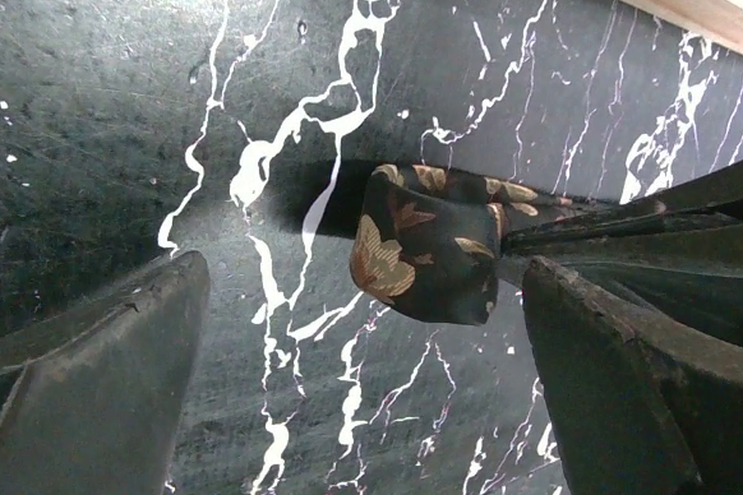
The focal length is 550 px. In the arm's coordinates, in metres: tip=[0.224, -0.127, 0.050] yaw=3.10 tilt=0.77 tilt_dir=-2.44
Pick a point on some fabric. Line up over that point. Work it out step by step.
Fabric: pixel (441, 213)
Where the gripper would land: (295, 218)
Gap right in the image ~ 0.028 m
Gap up in the image ~ 0.009 m
Image right, in the arm's axes = (cos(yaw), sin(yaw)) = (cos(3.10), sin(3.10)) = (-0.999, 0.042)
Image up, in the arm's axes = (-sin(yaw), cos(yaw)) = (-0.042, -0.999)
Move = gap right * image right + gap up * image up = 0.028 * (-0.999, 0.042) + 0.009 * (-0.042, -0.999) = (-0.028, -0.008) m
Target = tip + move = (0.224, -0.127) + (-0.028, -0.008) = (0.196, -0.135) m
Distance to move = sqrt((-0.028)**2 + (-0.008)**2) = 0.029 m
Lined up already (within 0.02 m)? 0.029 >= 0.02, so no
